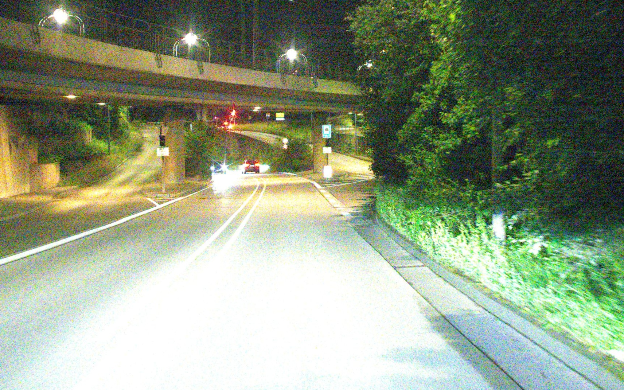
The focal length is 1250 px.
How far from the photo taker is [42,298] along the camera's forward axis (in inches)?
600

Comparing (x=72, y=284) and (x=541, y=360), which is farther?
(x=72, y=284)

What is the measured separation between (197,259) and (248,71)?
52.8 m

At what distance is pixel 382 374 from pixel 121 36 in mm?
46949

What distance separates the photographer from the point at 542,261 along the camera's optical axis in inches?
612

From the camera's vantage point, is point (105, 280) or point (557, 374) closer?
point (557, 374)

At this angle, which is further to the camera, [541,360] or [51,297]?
[51,297]

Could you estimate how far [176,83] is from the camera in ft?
221

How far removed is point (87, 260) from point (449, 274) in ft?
21.5

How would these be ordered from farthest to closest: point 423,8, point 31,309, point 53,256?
point 423,8 > point 53,256 > point 31,309

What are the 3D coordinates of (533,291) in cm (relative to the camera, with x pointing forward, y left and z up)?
(1296, -229, -100)

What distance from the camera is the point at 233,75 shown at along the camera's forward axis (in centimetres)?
7094

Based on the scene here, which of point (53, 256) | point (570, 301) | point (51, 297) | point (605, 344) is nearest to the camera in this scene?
point (605, 344)

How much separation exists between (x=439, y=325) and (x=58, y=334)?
3.83 meters

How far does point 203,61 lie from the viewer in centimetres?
6654

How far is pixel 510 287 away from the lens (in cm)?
1374

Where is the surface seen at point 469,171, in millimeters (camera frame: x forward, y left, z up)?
(22175, -2787, 420)

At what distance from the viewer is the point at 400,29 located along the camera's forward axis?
90.8 ft

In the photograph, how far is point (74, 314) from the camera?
13716 millimetres

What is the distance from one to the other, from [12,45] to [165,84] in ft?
78.7

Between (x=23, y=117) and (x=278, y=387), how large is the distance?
56.4 m

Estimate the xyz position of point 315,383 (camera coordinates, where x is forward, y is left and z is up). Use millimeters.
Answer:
(9265, -25, -1387)

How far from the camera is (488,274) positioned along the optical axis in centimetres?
1585
